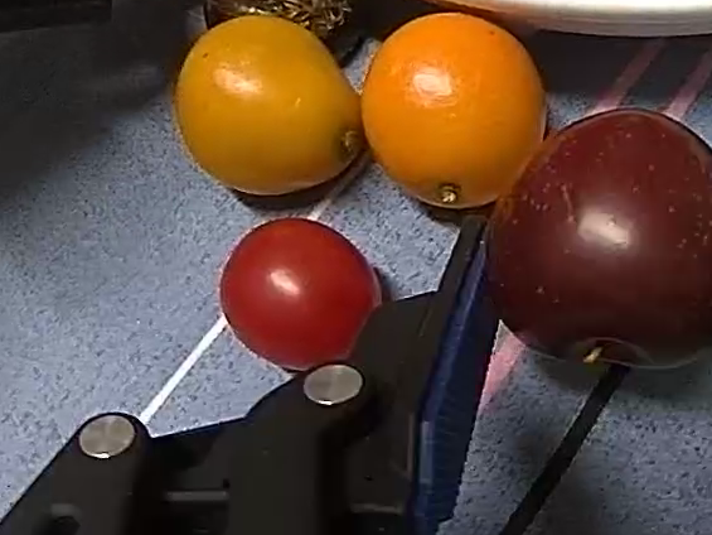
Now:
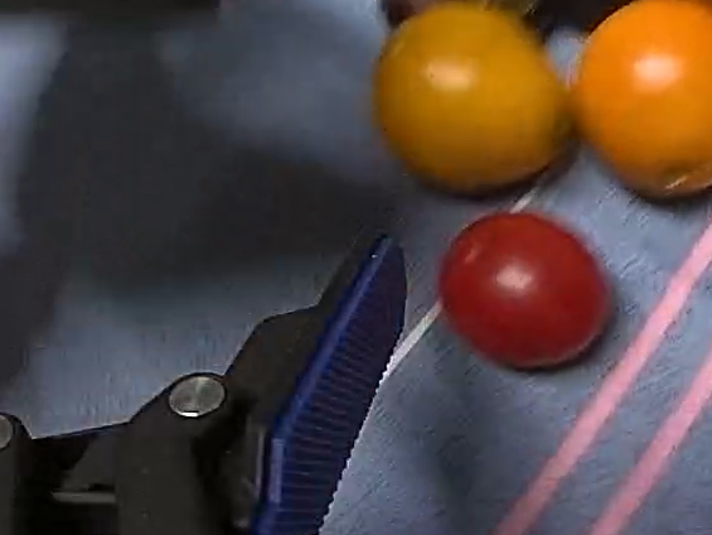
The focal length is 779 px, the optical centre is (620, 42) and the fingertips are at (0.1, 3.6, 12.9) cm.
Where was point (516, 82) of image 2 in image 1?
[301, 93]
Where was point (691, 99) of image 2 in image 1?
[465, 115]
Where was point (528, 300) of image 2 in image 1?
[298, 304]
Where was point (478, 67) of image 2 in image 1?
[266, 78]
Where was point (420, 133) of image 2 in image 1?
[207, 139]
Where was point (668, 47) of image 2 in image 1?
[445, 64]
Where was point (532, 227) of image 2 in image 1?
[309, 235]
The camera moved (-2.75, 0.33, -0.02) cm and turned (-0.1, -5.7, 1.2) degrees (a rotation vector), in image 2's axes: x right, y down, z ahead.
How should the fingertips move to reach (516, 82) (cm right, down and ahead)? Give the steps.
Match in image 1: (301, 93)
Lens distortion: too large to triangulate
Estimated depth ≈ 14.5 cm
Right of the camera = (x - centre x) * depth / focal length = (516 - 620) * 14.5 / 779 = -1.9 cm
Down from the camera = (y - centre y) * depth / focal length = (82 - 42) * 14.5 / 779 = 0.7 cm
From the fingertips = (right, down, depth) - fingertips = (-1.9, 0.7, 14.5) - (0.1, 3.6, 12.9) = (-2.0, -2.9, 1.6) cm
Between the fingers? no
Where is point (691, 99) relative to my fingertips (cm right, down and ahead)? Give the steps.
Match in image 1: (465, 115)
Lens distortion: small
Corrected for the turn = (465, 115) rotated by (0.1, 5.7, -1.2) degrees = (546, 115)
Disparity in x = 546 - 691 = -145 px
Pixels from centre = 546 - 620 = -74 px
Depth = (focal length * move right - pixels from centre * move ahead) / disparity = (779 * (-2.75) - (-74) * (-0.02)) / (-145) = (-2142.25 - 1.48) / (-145) = -2143.73 / (-145) = 14.8 cm
Right of the camera = (x - centre x) * depth / focal length = (691 - 620) * 14.8 / 779 = 1.3 cm
Down from the camera = (y - centre y) * depth / focal length = (99 - 42) * 14.8 / 779 = 1.1 cm
From the fingertips = (right, down, depth) - fingertips = (1.3, 1.1, 14.8) - (0.1, 3.6, 12.9) = (1.2, -2.5, 1.9) cm
Between the fingers? no
